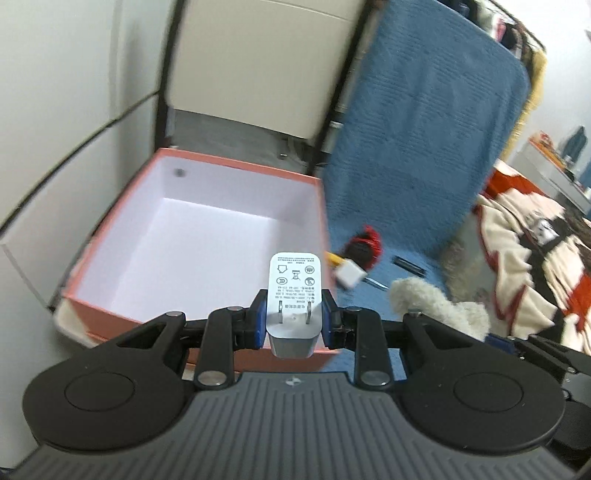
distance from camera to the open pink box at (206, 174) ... 19.7 inches
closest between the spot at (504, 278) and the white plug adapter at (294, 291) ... the white plug adapter at (294, 291)
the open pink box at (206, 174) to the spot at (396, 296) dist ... 16.9 inches
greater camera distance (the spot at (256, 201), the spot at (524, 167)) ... the spot at (524, 167)
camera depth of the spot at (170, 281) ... 16.0 inches
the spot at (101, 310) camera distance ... 8.9 inches
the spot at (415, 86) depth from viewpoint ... 15.9 inches
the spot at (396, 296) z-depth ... 7.0 inches
